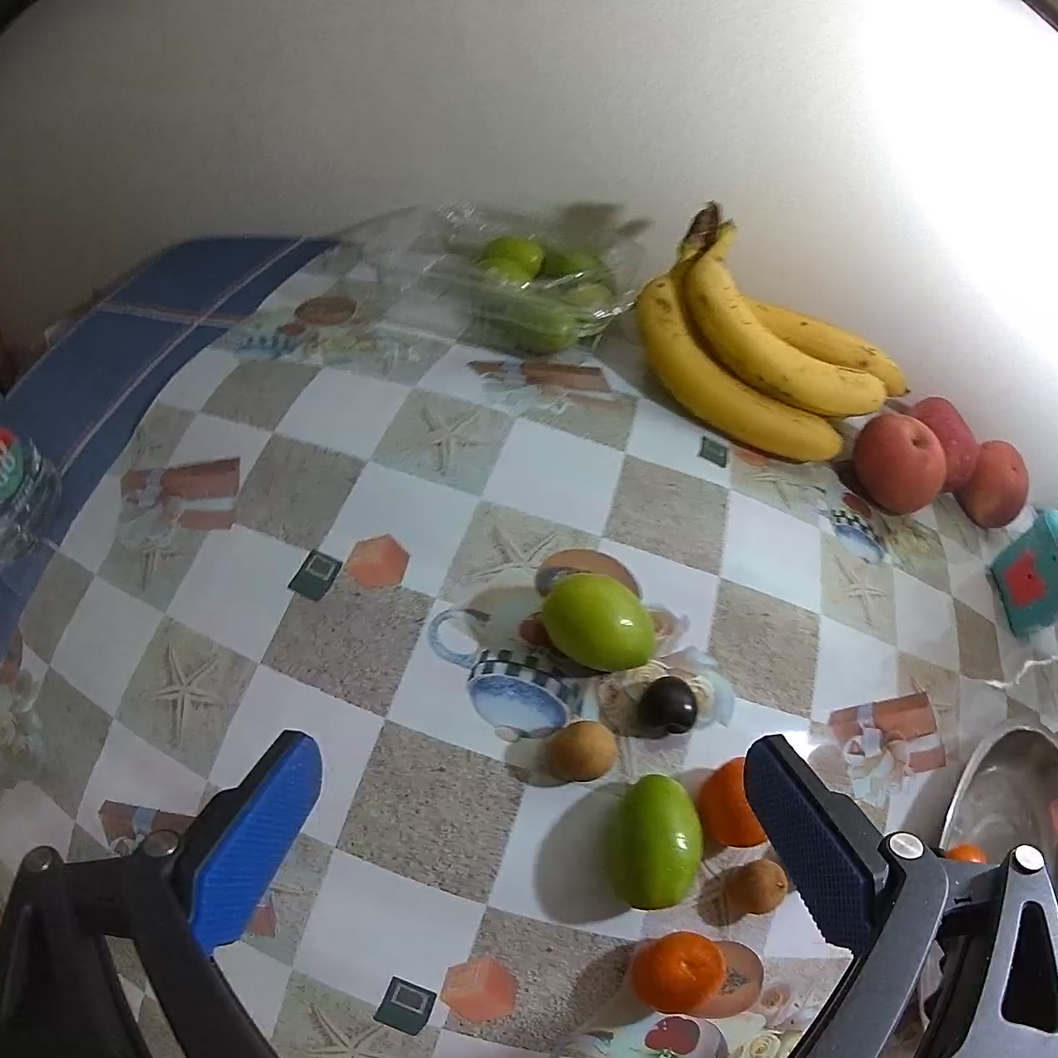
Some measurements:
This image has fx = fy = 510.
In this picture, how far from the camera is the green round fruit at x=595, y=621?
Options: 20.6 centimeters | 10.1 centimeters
20.6 centimeters
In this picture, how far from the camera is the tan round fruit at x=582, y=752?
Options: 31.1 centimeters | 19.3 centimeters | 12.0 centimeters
19.3 centimeters
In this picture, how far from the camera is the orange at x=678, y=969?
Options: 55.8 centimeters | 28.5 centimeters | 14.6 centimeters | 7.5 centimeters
14.6 centimeters
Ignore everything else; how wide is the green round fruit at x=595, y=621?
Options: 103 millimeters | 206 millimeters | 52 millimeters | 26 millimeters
52 millimeters
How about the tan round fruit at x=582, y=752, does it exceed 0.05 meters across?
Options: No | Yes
No
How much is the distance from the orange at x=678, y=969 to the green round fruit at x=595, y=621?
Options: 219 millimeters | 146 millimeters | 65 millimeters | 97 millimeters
146 millimeters
